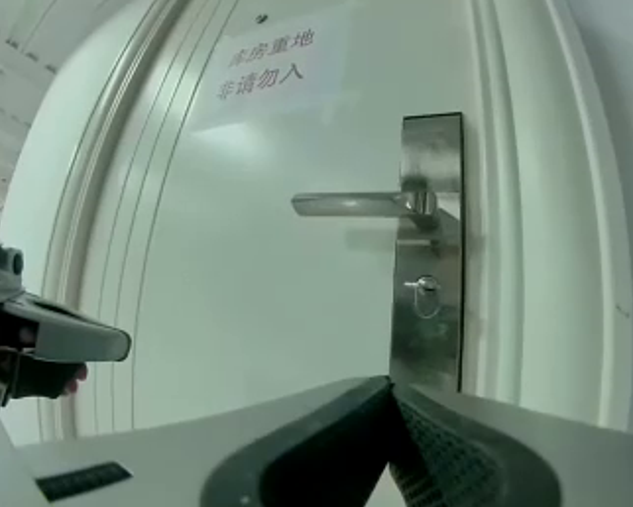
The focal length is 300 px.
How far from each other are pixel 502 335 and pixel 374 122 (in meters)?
0.284

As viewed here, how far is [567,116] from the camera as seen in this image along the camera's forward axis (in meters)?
0.189

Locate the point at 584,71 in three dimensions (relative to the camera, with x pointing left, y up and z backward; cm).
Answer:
(-24.9, 18.1, -18.0)

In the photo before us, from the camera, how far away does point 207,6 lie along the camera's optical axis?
2.273 ft

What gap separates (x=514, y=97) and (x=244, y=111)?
0.403 metres

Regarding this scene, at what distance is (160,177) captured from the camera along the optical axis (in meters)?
0.545

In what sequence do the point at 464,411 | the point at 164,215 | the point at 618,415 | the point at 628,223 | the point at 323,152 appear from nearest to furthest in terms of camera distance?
the point at 464,411 → the point at 618,415 → the point at 628,223 → the point at 323,152 → the point at 164,215

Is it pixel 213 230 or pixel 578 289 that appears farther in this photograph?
pixel 213 230

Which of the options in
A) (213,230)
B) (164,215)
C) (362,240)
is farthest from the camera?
(164,215)

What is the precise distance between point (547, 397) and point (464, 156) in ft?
0.815

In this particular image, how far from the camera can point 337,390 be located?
0.100 meters

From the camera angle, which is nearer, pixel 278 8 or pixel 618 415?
pixel 618 415

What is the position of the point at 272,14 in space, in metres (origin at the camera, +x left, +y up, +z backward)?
(0.118, 0.481, -0.522)

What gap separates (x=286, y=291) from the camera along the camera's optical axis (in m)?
0.356

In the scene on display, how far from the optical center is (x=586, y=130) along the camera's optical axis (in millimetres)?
176

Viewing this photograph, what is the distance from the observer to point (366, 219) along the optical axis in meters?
0.324

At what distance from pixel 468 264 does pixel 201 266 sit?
357 millimetres

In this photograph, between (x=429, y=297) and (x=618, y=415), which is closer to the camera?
(x=618, y=415)

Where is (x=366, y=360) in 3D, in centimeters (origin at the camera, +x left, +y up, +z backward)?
(-4.7, -11.0, -29.2)

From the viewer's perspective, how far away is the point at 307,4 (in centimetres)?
47.9

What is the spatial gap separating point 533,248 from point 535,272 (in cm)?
2.0

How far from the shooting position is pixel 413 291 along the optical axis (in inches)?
10.82

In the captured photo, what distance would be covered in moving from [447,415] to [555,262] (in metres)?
0.190
